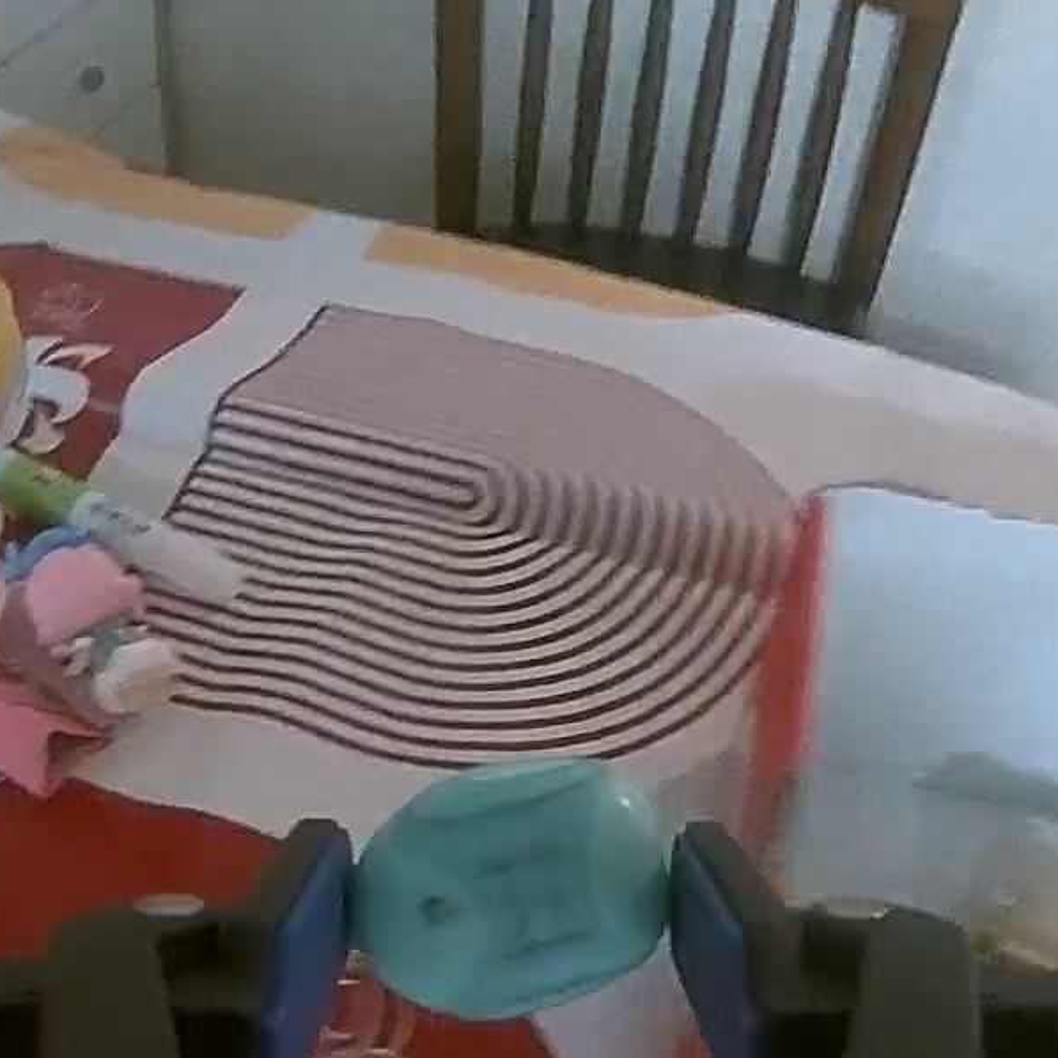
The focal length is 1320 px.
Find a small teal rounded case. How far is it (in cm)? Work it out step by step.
Pixel: (509, 888)
Endpoints: (510, 764), (510, 1016)
Apparent size = 1016 - 764 = 252 px
Actual size ≈ 2.7 cm
Depth = focal length * actual size / apparent size = 1320 * 2.7 / 252 = 14.1 cm
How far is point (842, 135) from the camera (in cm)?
113.0
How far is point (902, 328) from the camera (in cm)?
126.8
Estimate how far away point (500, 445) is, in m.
0.484
